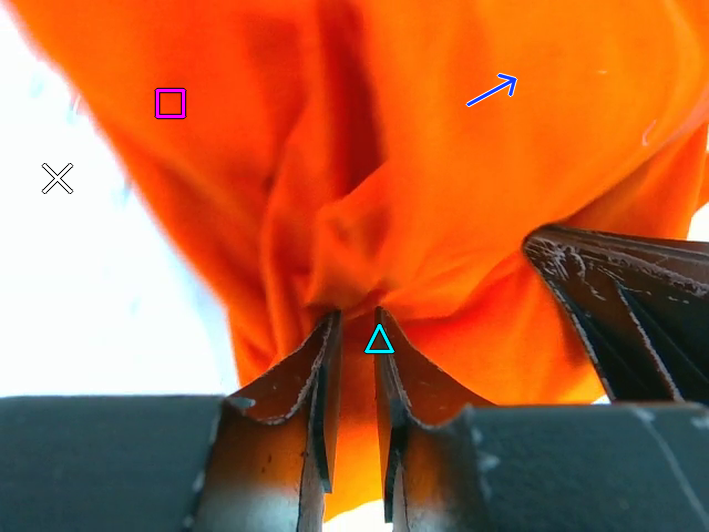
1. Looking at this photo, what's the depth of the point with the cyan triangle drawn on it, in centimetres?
12.2 cm.
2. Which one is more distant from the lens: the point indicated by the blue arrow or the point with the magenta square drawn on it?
The point indicated by the blue arrow.
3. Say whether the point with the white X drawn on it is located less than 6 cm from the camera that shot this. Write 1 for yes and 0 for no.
0
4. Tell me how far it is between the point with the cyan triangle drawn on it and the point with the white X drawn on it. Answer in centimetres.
9.8 cm.
